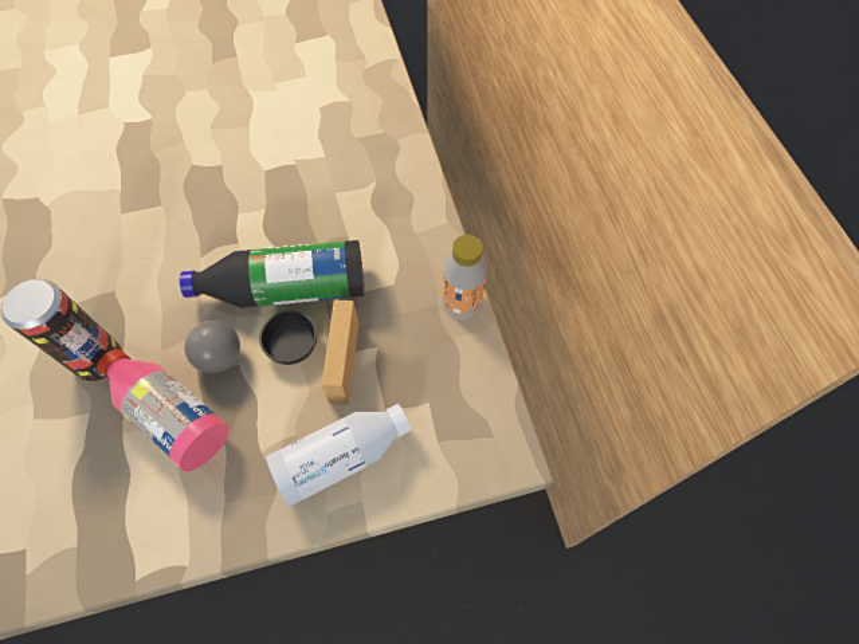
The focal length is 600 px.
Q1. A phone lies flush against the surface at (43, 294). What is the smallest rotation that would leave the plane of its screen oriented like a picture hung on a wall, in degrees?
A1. about 90°

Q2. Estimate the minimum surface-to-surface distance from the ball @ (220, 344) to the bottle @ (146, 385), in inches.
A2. about 0.8 inches

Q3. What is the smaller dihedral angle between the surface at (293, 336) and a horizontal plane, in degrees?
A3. about 0°

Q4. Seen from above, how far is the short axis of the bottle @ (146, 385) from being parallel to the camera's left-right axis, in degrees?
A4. about 51°

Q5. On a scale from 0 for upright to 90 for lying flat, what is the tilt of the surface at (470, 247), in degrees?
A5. about 90°

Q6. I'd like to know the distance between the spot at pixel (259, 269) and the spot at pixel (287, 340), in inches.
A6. about 3.3 inches

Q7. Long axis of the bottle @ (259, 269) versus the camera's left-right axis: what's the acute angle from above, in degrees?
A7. about 6°

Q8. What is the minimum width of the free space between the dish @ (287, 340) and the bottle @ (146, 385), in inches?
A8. about 3.1 inches

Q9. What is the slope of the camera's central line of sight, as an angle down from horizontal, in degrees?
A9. about 62°

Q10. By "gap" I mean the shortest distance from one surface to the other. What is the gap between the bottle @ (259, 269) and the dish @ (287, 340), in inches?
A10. about 0.4 inches

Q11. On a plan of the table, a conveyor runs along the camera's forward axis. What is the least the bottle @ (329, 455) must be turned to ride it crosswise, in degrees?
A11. about 28°

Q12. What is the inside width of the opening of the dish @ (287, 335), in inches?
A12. about 2.3 inches

